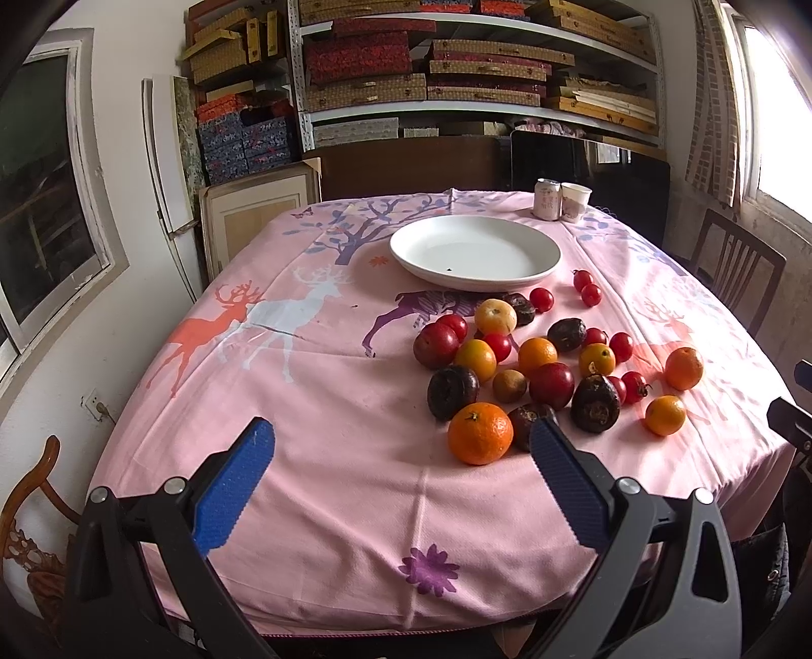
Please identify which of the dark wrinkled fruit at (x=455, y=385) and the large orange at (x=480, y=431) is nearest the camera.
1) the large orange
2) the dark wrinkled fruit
1
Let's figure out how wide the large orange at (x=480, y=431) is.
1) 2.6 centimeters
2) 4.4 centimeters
2
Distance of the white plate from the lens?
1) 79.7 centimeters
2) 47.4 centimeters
2
